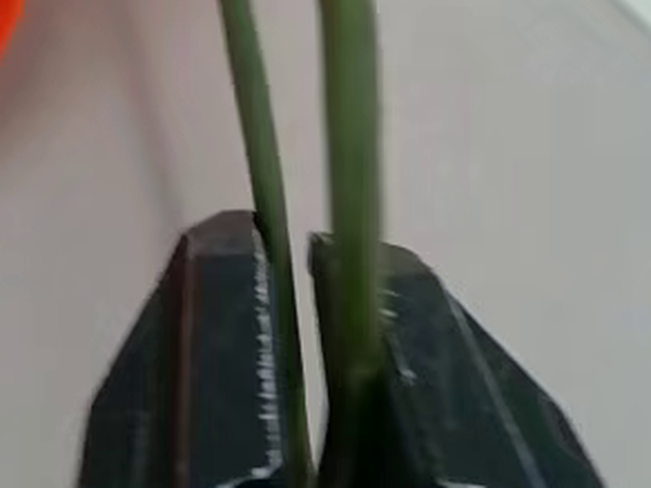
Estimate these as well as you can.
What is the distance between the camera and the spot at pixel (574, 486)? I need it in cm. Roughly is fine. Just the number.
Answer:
7
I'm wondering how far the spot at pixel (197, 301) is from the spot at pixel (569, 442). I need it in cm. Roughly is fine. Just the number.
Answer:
3
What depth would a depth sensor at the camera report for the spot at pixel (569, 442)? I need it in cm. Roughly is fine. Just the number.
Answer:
7
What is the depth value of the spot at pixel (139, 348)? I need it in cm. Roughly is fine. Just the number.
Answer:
7
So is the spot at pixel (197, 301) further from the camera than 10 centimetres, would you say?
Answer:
No
